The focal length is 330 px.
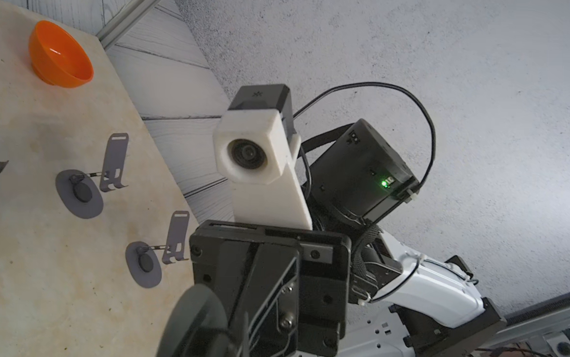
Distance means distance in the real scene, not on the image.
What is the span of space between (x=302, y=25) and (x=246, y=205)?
2.118 ft

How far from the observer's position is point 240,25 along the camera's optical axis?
0.76 metres

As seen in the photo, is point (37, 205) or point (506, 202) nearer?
point (37, 205)

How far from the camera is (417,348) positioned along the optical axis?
0.47 meters

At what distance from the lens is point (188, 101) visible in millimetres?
801

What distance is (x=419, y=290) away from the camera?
0.39 metres

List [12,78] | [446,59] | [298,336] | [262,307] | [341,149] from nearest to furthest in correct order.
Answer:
[262,307]
[298,336]
[341,149]
[12,78]
[446,59]

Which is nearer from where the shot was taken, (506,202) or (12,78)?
(12,78)

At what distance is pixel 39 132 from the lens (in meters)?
0.46

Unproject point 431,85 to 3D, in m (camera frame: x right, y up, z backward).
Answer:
(0.289, 0.175, -0.732)

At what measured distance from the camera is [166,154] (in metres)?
0.82

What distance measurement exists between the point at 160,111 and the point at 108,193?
1.033ft

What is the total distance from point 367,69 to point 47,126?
2.068 feet

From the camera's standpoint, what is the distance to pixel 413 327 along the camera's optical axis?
47.1cm

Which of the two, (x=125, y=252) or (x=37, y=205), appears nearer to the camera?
(x=37, y=205)

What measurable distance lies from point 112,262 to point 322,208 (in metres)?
0.40

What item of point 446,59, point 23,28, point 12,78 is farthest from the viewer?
point 446,59

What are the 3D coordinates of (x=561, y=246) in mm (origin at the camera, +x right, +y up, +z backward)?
(530, -125, -736)

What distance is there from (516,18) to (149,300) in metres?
0.82

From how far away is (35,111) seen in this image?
0.47m

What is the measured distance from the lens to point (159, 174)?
751mm

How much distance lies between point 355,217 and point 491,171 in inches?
23.55

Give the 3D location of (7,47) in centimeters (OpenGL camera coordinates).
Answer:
(-45.7, 20.3, -47.7)
